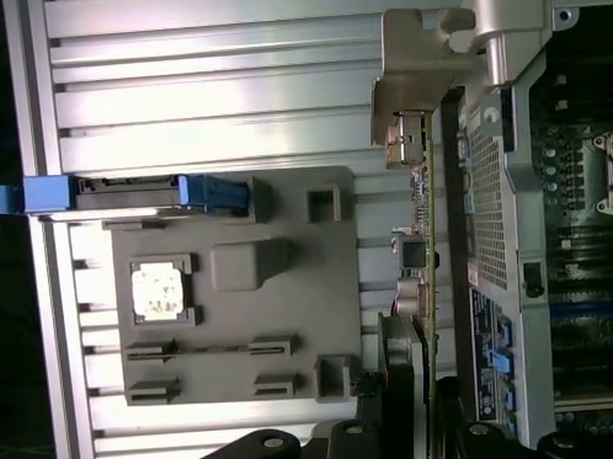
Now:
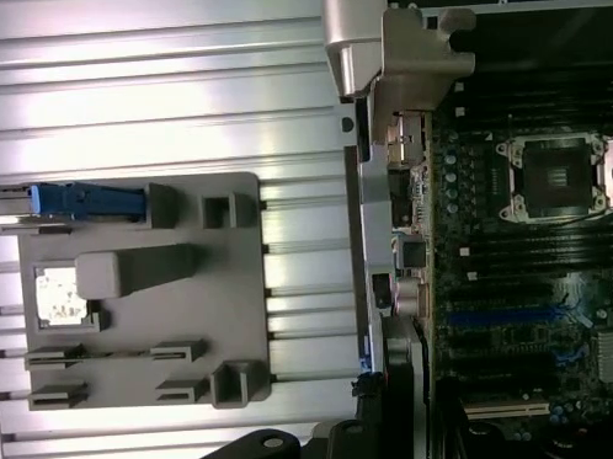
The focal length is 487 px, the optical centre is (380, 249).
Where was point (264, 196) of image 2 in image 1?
[357, 190]
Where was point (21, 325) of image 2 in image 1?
[113, 321]
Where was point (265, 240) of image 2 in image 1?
[358, 234]
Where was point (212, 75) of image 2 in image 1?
[306, 69]
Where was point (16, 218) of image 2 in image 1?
[156, 210]
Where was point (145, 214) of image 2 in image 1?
[248, 208]
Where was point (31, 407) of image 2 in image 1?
[128, 403]
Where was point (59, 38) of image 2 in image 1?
[152, 33]
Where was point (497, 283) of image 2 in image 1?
[595, 275]
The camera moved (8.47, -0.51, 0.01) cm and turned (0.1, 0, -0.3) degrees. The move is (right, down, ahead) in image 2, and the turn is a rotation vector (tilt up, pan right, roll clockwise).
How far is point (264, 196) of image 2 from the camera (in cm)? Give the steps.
Match in image 1: (357, 190)
Lens distortion: small
With the camera's turn undone = (357, 190) rotated by (-0.1, 0, 0.3) degrees = (357, 191)
Shift in x = 357 - 264 = 93 px
Pixels from centre = 357 - 380 = -23 px
Depth = (focal length × move right - pixels from centre × move ahead) / shift = (487 × 8.47 - (-23) × 0.01) / 93 = (4124.89 - (-0.23)) / 93 = 4125.12 / 93 = 44.4 cm
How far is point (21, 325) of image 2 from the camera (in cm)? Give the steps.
Match in image 1: (113, 321)
Lens distortion: small
With the camera's turn undone = (113, 321) rotated by (-0.1, 0, 0.3) degrees = (113, 320)
Shift in x = 113 - 21 = 92 px
Pixels from centre = 113 - 380 = -267 px
Depth = (focal length × move right - pixels from centre × move ahead) / shift = (487 × 8.47 - (-267) × 0.01) / 92 = (4124.89 - (-2.67)) / 92 = 4127.56 / 92 = 44.9 cm
